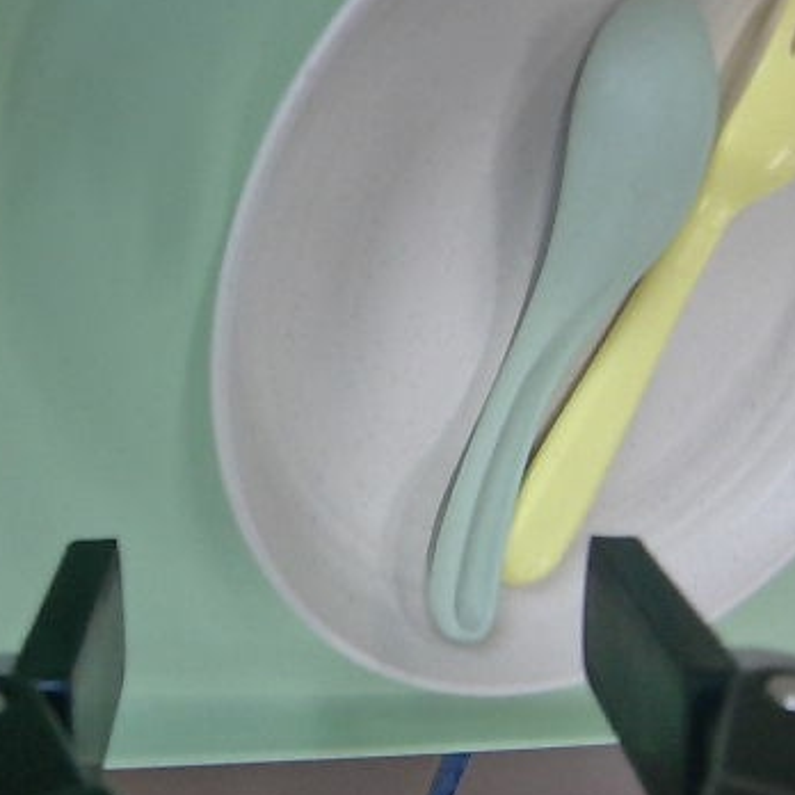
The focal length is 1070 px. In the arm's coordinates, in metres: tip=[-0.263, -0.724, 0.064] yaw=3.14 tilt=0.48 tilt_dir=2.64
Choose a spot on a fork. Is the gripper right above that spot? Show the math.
Fork: pixel (768, 140)
Going straight down, the gripper lands at: (237, 443)
Error right in the picture ≈ 0.129 m
Error up in the picture ≈ 0.040 m
Picture right, in the arm's axes = (cos(yaw), sin(yaw)) = (cos(3.14), sin(3.14)) = (-1.000, 0.002)
Picture up, in the arm's axes = (-sin(yaw), cos(yaw)) = (-0.002, -1.000)
Move = error right × picture right + error up × picture up = 0.129 × (-1.000, 0.002) + 0.040 × (-0.002, -1.000) = (-0.129, -0.040) m
Target = tip + move = (-0.263, -0.724) + (-0.129, -0.040) = (-0.392, -0.764) m
Length of the move = √((-0.129)² + (-0.040)²) = 0.135 m
Lined up (within 0.02 m)? 0.135 ≥ 0.02, so no
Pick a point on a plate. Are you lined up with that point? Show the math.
Plate: pixel (398, 197)
Going straight down, the gripper lands at: (237, 443)
Error right in the picture ≈ 0.046 m
Error up in the picture ≈ 0.035 m
Picture right, in the arm's axes = (cos(yaw), sin(yaw)) = (cos(3.14), sin(3.14)) = (-1.000, 0.002)
Picture up, in the arm's axes = (-sin(yaw), cos(yaw)) = (-0.002, -1.000)
Move = error right × picture right + error up × picture up = 0.046 × (-1.000, 0.002) + 0.035 × (-0.002, -1.000) = (-0.046, -0.035) m
Target = tip + move = (-0.263, -0.724) + (-0.046, -0.035) = (-0.309, -0.759) m
Length of the move = √((-0.046)² + (-0.035)²) = 0.058 m
Lined up (within 0.02 m)? 0.058 ≥ 0.02, so no
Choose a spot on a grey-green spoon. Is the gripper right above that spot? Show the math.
Grey-green spoon: pixel (647, 99)
Going straight down, the gripper lands at: (237, 443)
Error right in the picture ≈ 0.097 m
Error up in the picture ≈ 0.052 m
Picture right, in the arm's axes = (cos(yaw), sin(yaw)) = (cos(3.14), sin(3.14)) = (-1.000, 0.002)
Picture up, in the arm's axes = (-sin(yaw), cos(yaw)) = (-0.002, -1.000)
Move = error right × picture right + error up × picture up = 0.097 × (-1.000, 0.002) + 0.052 × (-0.002, -1.000) = (-0.097, -0.052) m
Target = tip + move = (-0.263, -0.724) + (-0.097, -0.052) = (-0.360, -0.776) m
Length of the move = √((-0.097)² + (-0.052)²) = 0.110 m
Lined up (within 0.02 m)? 0.110 ≥ 0.02, so no
